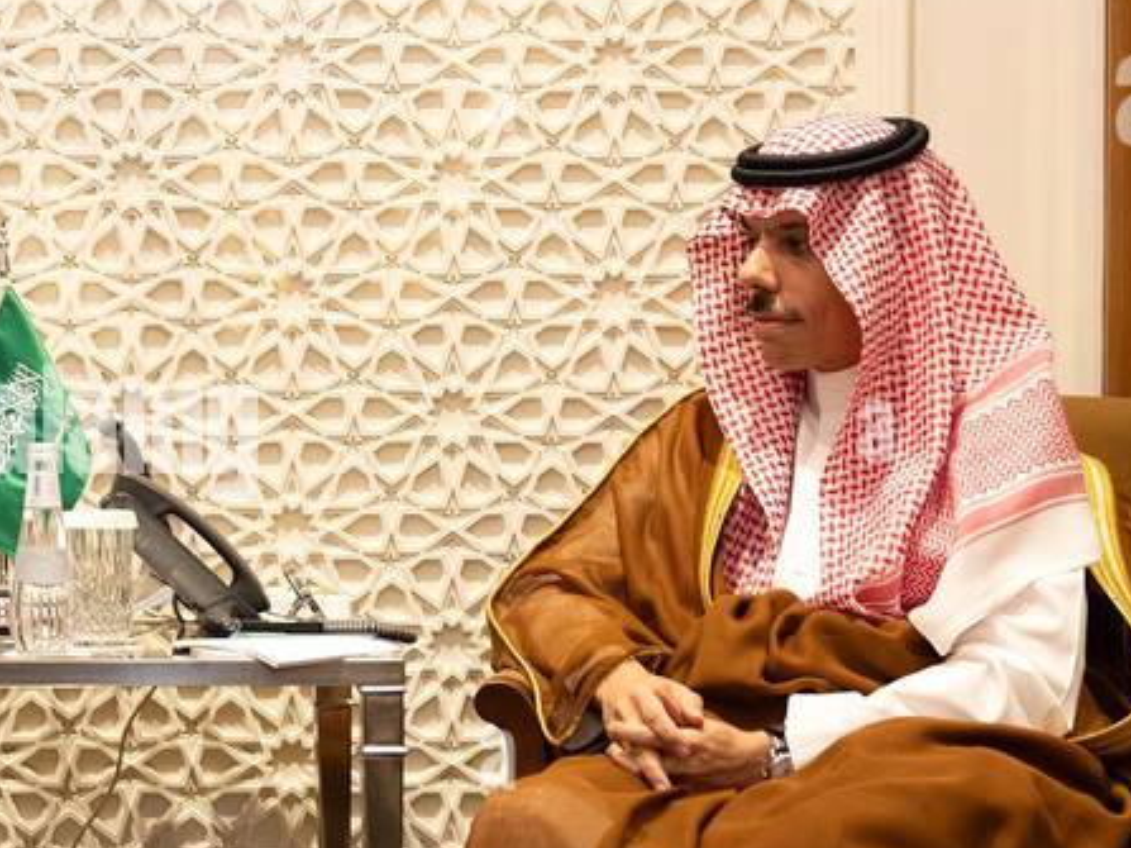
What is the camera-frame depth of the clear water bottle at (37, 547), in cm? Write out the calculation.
Opposite edges: (41, 439), (41, 653)
Real size across the view ≈ 25.5 cm
Size in pixels = 653 − 439 = 214 px
Focal length ≈ 3010 px
Distance from the camera = focal length × real size / size in pixels = 3010 × 25.5 / 214 = 358.7 cm
